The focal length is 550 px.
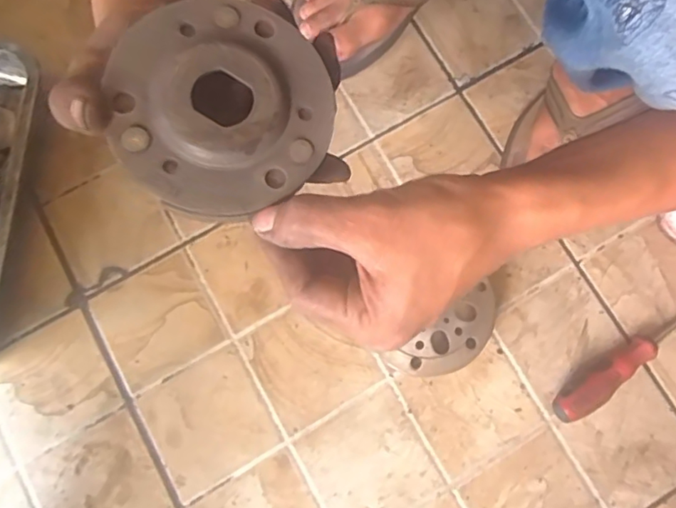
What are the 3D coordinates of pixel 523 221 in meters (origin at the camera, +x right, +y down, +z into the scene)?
(0.083, -0.015, 0.240)

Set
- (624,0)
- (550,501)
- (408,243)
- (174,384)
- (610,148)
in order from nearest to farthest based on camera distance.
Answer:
(624,0)
(408,243)
(610,148)
(550,501)
(174,384)

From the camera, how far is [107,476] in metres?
0.497

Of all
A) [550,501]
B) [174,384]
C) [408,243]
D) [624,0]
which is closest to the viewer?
[624,0]

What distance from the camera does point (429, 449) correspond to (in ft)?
1.559

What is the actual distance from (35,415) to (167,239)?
184 millimetres

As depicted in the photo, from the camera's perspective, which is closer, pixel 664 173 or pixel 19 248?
pixel 664 173

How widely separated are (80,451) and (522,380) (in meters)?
0.384

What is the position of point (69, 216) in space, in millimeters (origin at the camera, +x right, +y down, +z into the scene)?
(-250, -36, 544)

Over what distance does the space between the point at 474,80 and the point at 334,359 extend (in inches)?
11.83

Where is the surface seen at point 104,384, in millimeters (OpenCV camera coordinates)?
(-202, 113, 511)

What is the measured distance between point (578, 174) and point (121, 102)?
8.33 inches

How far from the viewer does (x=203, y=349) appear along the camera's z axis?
1.667 feet

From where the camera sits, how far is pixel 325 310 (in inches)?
10.13

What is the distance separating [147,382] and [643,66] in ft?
1.511

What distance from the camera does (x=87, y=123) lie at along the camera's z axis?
0.246m

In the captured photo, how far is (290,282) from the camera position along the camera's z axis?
26.5 cm

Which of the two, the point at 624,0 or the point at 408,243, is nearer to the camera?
the point at 624,0

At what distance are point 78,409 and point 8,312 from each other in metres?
0.110

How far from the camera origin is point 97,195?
547 millimetres

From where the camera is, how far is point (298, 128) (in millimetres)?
269

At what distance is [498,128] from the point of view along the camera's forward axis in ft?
1.712

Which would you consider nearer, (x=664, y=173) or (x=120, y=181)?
(x=664, y=173)
